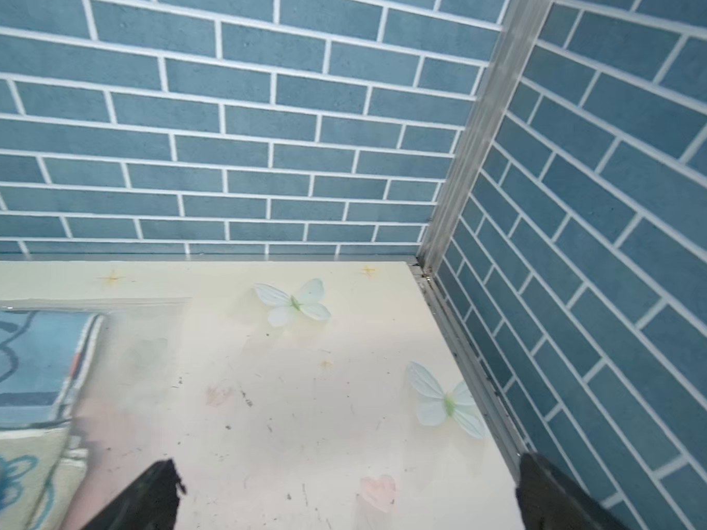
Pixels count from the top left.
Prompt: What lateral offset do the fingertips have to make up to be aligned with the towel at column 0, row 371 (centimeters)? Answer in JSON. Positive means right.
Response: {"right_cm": -33}

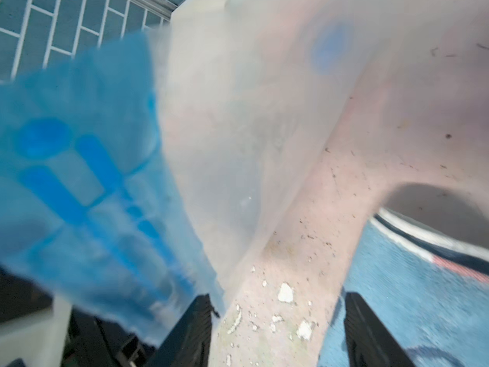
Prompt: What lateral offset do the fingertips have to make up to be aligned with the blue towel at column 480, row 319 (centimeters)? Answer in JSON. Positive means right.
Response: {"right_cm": 11}

